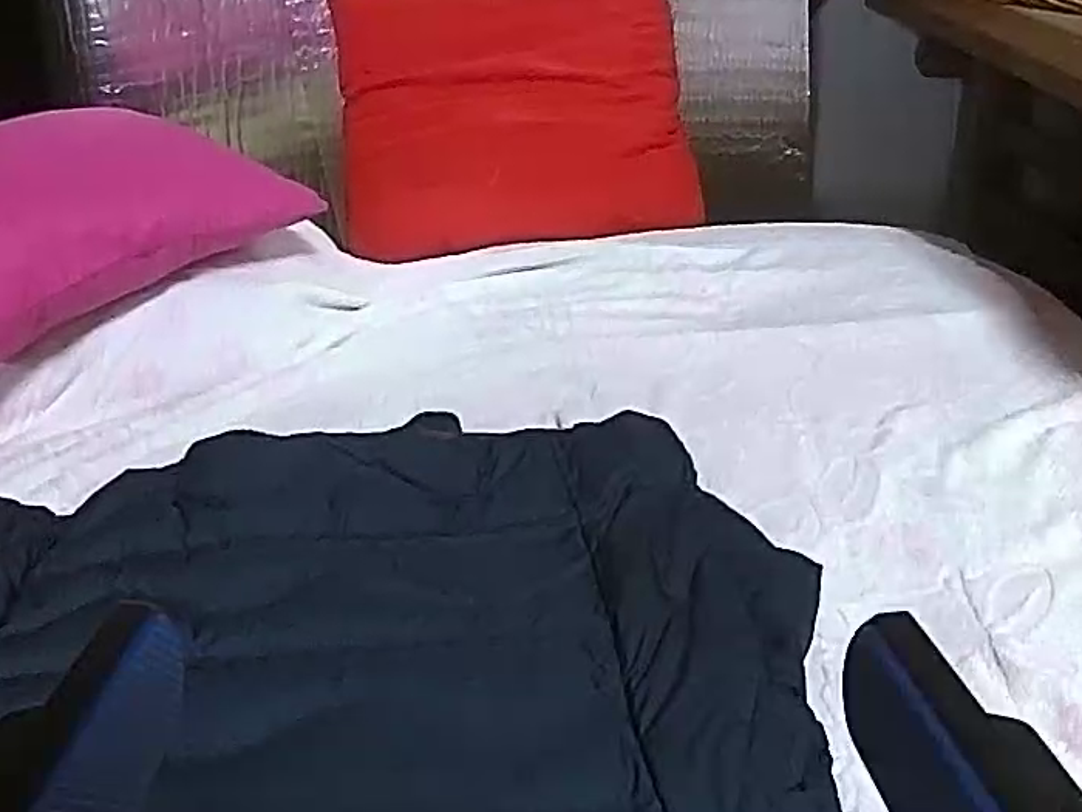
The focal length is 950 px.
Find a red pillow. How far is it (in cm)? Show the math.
Position in the image: (509, 101)
Endpoints: (344, 121), (678, 81)
Apparent size = sqrt((678 - 344)^2 + (121 - 81)^2) = 336 px
Real size: about 39.3 cm
Depth = focal length * real size / apparent size = 950 * 39.3 / 336 = 111.1 cm
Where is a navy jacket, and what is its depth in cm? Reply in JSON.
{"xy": [501, 681], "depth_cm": 41.7}
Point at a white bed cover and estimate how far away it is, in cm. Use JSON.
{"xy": [878, 395], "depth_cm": 66.6}
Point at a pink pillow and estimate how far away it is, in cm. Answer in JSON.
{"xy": [37, 220], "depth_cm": 72.8}
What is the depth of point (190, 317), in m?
0.814
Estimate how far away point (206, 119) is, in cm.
122.2
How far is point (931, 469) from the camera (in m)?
0.584
